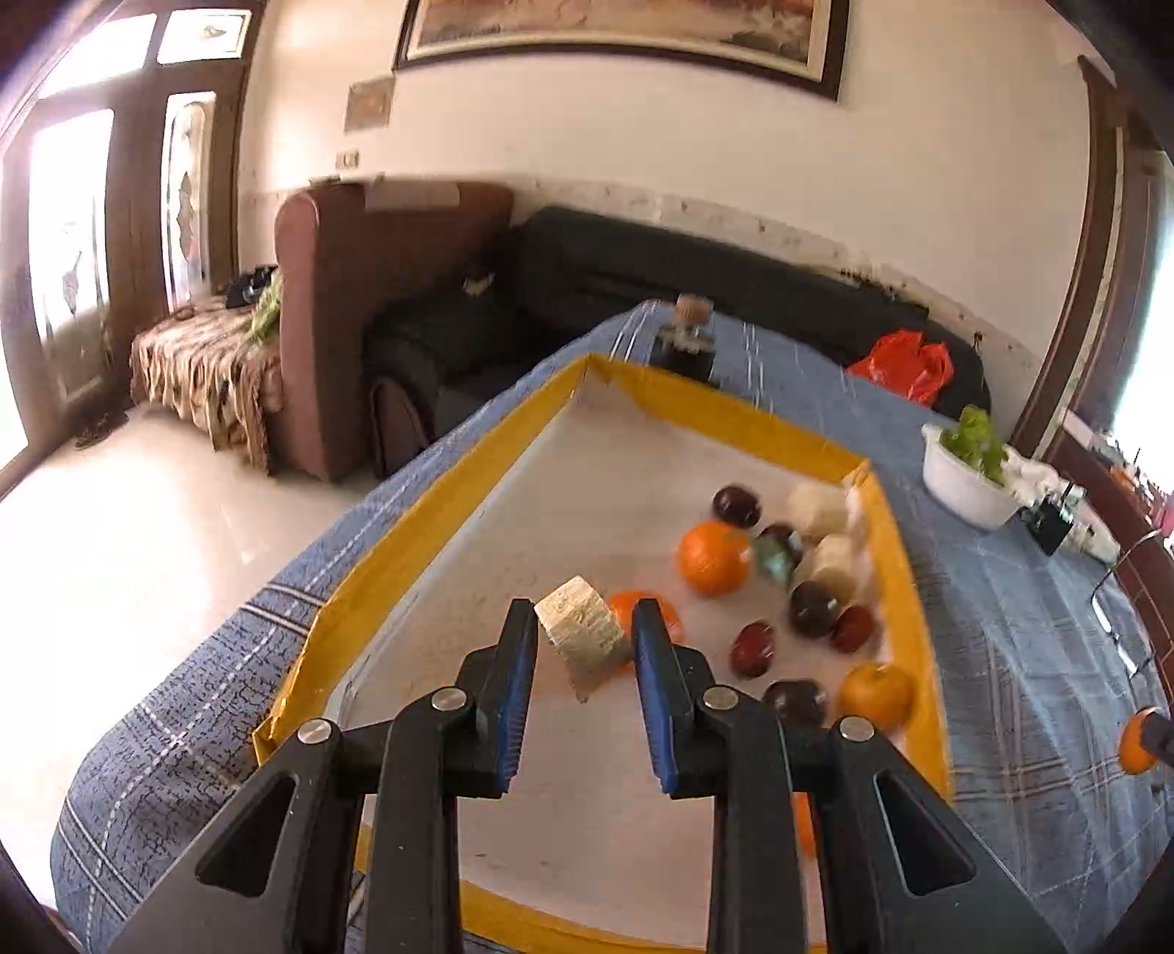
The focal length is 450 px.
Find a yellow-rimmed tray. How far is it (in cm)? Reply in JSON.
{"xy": [441, 500], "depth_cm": 18.1}
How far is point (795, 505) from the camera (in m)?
0.26
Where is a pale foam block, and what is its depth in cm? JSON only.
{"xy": [584, 637], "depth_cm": 10.4}
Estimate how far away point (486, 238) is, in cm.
143.6
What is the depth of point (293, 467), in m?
1.34
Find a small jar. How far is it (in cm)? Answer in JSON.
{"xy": [690, 331], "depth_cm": 39.1}
